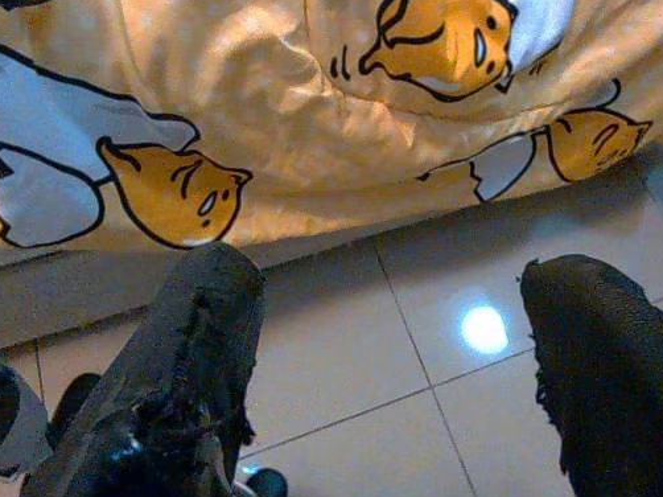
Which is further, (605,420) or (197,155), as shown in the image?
(197,155)

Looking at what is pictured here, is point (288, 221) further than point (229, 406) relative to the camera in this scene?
Yes

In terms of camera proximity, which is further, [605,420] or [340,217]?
[340,217]

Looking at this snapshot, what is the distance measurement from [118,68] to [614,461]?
0.394 m

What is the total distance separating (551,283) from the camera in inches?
3.57

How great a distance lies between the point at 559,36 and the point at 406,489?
24.56 inches

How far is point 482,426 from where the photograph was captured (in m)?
0.812

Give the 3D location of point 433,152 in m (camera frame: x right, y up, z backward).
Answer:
(0.102, 0.096, -0.532)

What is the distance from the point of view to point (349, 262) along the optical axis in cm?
87.6

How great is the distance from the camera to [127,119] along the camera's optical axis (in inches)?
16.65

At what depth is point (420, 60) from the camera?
1.367ft

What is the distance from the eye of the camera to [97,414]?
63 millimetres

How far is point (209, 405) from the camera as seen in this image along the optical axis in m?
0.070

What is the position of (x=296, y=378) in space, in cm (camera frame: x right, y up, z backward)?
(-5.2, -19.4, -81.5)

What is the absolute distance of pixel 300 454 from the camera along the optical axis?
0.781 metres

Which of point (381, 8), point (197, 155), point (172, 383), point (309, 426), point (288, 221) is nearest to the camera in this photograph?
point (172, 383)

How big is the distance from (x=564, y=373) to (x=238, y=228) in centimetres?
50.6

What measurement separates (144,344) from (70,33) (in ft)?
1.188

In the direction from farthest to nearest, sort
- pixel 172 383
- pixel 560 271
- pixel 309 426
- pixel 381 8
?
1. pixel 309 426
2. pixel 381 8
3. pixel 560 271
4. pixel 172 383

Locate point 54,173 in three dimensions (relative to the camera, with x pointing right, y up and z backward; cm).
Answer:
(-21.3, 5.8, -42.1)

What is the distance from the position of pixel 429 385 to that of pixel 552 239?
1.096 feet

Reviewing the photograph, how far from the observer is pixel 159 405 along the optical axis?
6.3 cm

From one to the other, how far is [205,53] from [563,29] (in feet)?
1.019
